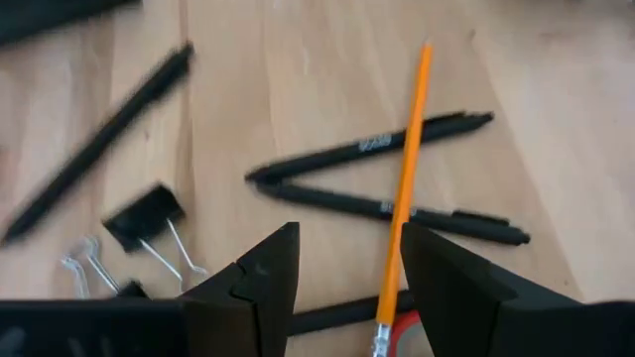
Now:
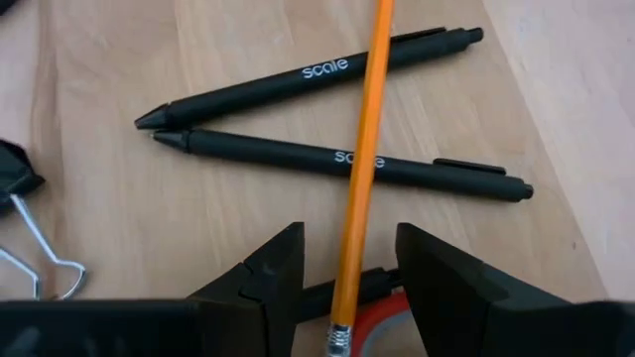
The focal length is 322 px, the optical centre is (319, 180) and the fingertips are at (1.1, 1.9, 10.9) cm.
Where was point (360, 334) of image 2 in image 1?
[395, 337]
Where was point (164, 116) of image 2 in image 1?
[265, 173]
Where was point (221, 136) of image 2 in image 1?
[301, 187]
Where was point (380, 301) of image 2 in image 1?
[406, 314]
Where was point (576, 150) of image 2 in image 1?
[568, 207]
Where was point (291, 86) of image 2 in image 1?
[351, 154]
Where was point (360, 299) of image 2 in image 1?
[397, 309]
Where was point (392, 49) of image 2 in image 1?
[424, 128]
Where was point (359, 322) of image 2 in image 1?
[395, 327]
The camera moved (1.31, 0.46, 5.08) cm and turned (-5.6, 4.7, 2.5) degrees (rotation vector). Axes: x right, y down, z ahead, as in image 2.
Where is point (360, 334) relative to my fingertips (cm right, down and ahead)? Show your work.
Same point in image 1: (395, 337)
Lens distortion: small
Without the rotation = (395, 337) rotated by (5.6, -4.7, -2.5) degrees = (371, 295)
Disparity in y = 295 − 334 = -39 px
Pixels from centre = 295 − 180 = 115 px
Depth = (focal length × move down − pixels from centre × move ahead) ÷ disparity = (322 × 0.46 − 115 × 5.08) ÷ (-39) = (148.12 − 584.2) ÷ (-39) = -436.08 ÷ (-39) = 11.2 cm
Right of the camera = (x − centre x) × depth ÷ focal length = (360 − 319) × 11.2 ÷ 322 = 1.4 cm
Down from the camera = (y − centre y) × depth ÷ focal length = (334 − 180) × 11.2 ÷ 322 = 5.4 cm
From the fingertips = (right, down, depth) − fingertips = (1.4, 5.4, 11.2) − (1.1, 1.9, 10.9) = (0.3, 3.5, 0.3) cm
Is that point where the fingertips would close? no
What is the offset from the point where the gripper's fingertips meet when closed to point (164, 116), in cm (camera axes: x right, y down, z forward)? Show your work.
Same point in image 1: (265, 173)
Lens distortion: small
Without the rotation = (265, 173) rotated by (5.6, -4.7, -2.5) degrees = (236, 144)
Disparity in x = 236 − 164 = 72 px
Pixels from centre = 236 − 319 = -83 px
Depth = (focal length × move right − pixels from centre × move ahead) ÷ disparity = (322 × 1.31 − (-83) × 5.08) ÷ 72 = (421.82 − (-421.64)) ÷ 72 = 843.46 ÷ 72 = 11.7 cm
Right of the camera = (x − centre x) × depth ÷ focal length = (164 − 319) × 11.7 ÷ 322 = -5.6 cm
Down from the camera = (y − centre y) × depth ÷ focal length = (116 − 180) × 11.7 ÷ 322 = -2.3 cm
From the fingertips = (right, down, depth) − fingertips = (-5.6, -2.3, 11.7) − (1.1, 1.9, 10.9) = (-6.7, -4.2, 0.8) cm
Is that point where the fingertips would close? no
